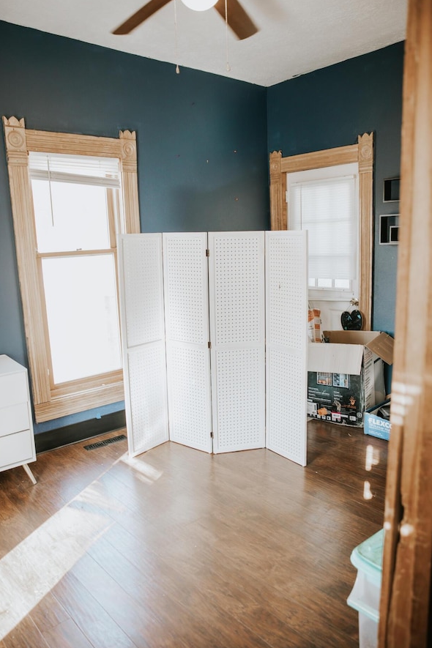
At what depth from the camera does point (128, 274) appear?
148 inches

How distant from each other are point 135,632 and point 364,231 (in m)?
3.87

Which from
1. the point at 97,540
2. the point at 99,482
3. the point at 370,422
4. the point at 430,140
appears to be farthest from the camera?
the point at 370,422

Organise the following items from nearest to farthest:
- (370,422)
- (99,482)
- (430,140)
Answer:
(430,140) < (99,482) < (370,422)

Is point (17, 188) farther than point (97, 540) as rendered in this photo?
Yes

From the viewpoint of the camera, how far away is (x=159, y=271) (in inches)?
156

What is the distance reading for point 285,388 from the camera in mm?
3747

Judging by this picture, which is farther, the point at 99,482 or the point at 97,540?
the point at 99,482

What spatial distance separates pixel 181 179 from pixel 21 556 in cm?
347

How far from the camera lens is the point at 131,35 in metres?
3.92

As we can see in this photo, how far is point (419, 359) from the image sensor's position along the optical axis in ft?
2.84

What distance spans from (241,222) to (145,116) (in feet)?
5.03

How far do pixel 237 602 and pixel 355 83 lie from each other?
177 inches

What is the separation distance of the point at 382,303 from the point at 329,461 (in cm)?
174

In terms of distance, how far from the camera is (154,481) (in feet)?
11.6

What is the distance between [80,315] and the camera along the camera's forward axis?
4.31m

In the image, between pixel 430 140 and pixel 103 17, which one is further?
pixel 103 17

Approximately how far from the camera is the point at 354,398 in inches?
173

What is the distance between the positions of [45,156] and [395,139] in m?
3.00

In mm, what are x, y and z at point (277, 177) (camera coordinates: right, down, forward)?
(670, -1606, 5585)

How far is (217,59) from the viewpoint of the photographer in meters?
4.59

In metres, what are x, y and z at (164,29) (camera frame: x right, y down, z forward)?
(-0.39, -2.21, 3.83)

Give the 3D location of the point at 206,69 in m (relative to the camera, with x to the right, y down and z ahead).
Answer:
(-0.10, -2.44, 4.90)
